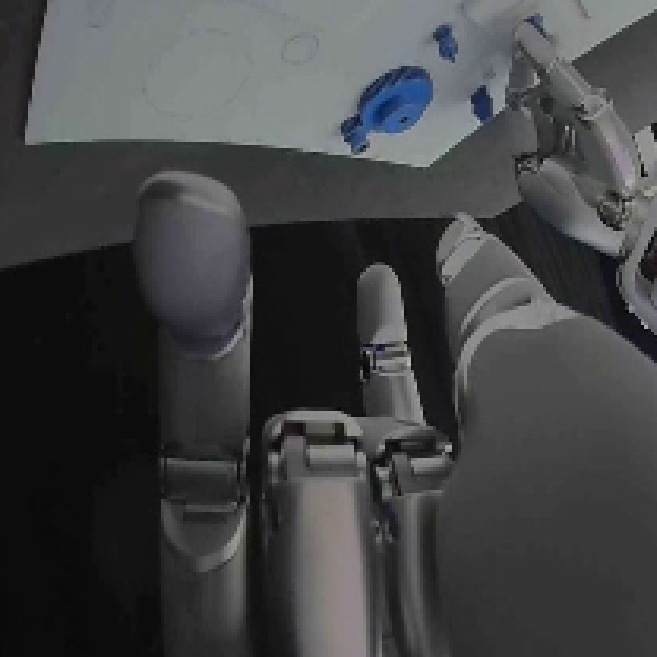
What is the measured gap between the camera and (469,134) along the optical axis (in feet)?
1.446

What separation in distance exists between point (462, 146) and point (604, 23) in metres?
0.214

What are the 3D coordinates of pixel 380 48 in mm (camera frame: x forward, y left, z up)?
(274, -27, 154)

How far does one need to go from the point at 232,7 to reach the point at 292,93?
0.291ft

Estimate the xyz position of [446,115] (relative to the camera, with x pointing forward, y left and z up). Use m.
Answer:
(0.390, -0.107, 0.170)

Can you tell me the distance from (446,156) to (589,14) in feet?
0.786

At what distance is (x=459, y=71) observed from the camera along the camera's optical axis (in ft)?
1.066

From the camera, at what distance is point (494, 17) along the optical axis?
25.6 centimetres

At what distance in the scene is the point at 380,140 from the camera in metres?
0.395

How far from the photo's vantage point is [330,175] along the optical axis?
442 millimetres

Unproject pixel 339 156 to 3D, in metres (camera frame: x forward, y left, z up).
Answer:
(0.409, -0.006, 0.133)

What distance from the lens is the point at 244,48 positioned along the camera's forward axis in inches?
9.31

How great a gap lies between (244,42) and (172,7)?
5.0 centimetres

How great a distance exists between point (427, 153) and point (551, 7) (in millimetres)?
208

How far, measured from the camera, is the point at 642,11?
270 millimetres

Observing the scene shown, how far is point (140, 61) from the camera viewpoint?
8.43 inches

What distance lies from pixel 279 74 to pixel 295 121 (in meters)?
0.056

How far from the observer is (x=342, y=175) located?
0.449 meters
